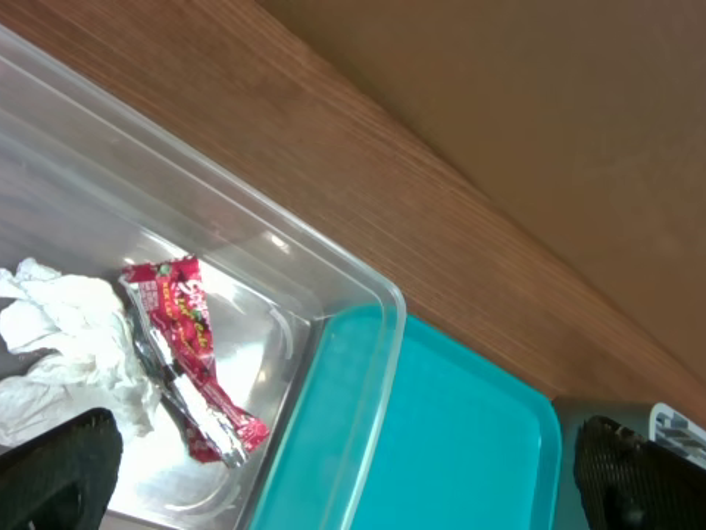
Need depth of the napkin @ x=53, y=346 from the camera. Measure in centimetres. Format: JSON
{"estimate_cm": 26.4}
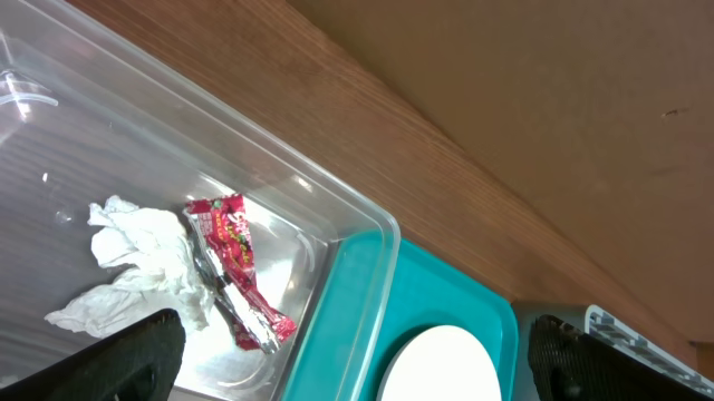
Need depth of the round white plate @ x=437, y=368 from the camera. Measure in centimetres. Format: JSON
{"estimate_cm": 41.5}
